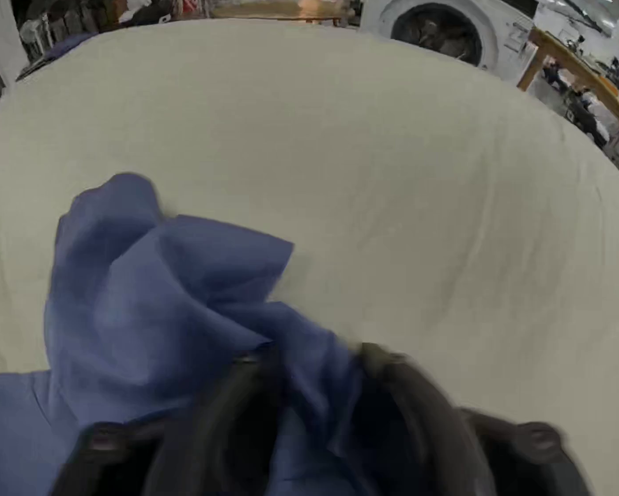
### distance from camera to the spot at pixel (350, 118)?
19.1 cm

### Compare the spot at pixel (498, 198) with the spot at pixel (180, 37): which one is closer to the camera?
the spot at pixel (498, 198)

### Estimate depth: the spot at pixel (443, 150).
18.4 cm

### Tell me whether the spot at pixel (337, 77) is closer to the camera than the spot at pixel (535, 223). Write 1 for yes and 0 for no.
0

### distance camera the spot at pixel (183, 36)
30.4 cm

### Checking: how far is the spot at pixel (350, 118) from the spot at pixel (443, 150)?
8.5 cm

